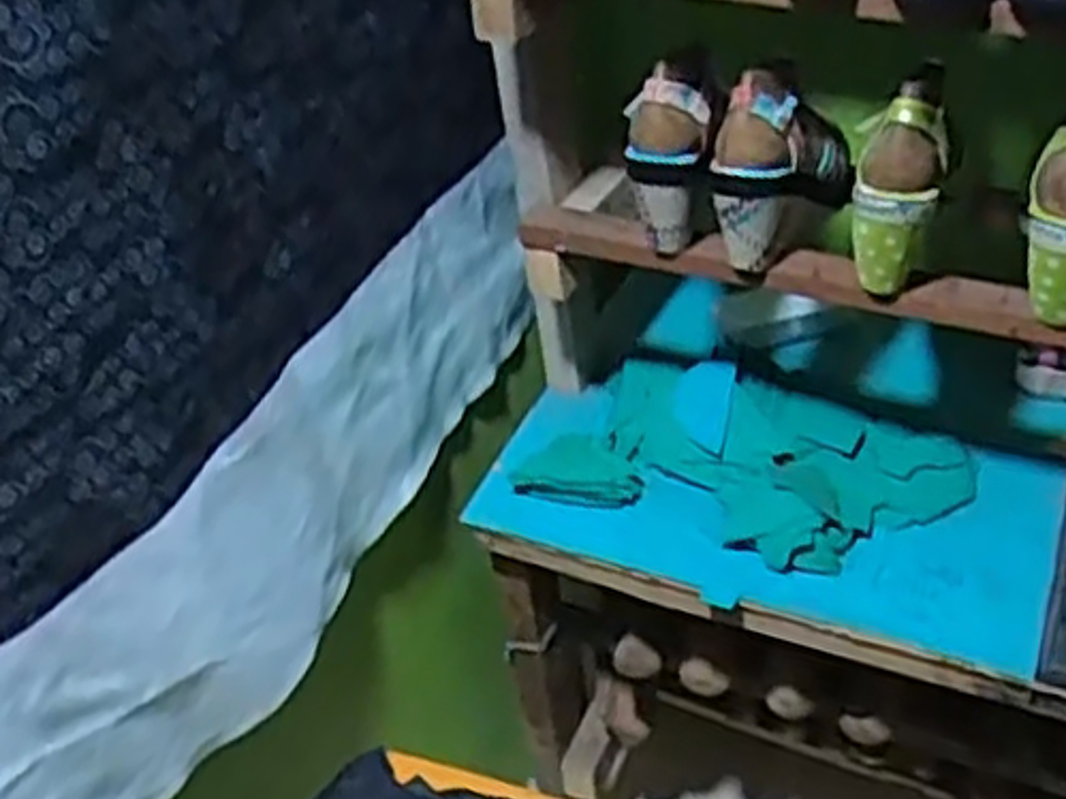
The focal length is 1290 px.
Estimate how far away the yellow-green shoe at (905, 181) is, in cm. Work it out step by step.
Edge pixels: (922, 65), (892, 298)
Real size parallel to the image plane ~ 17.3 cm
Apparent size = sqrt((922 - 892)**2 + (298 - 65)**2) = 235 px
Distance = focal length * real size / apparent size = 1290 * 17.3 / 235 = 95.0 cm
